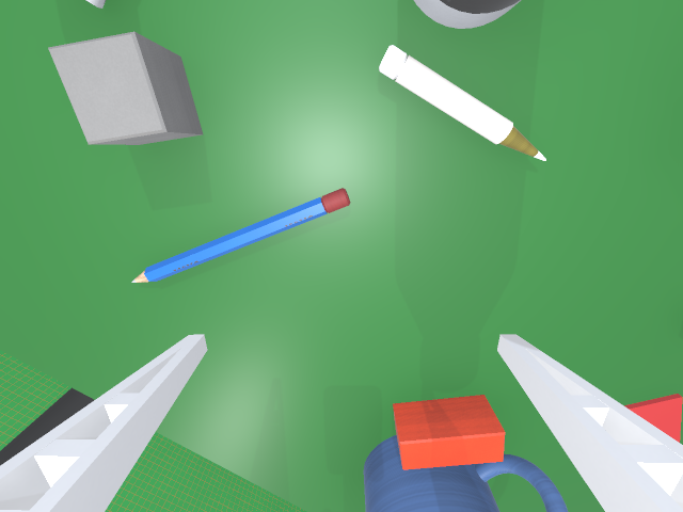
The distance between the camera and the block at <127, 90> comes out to 10 cm.
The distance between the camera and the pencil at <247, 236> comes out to 15 cm.
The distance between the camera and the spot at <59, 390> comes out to 47 cm.
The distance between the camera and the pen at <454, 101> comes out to 12 cm.
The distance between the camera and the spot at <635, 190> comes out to 14 cm.
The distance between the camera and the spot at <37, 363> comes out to 19 cm.
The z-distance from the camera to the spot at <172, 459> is 51 cm.
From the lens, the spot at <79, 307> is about 17 cm away.
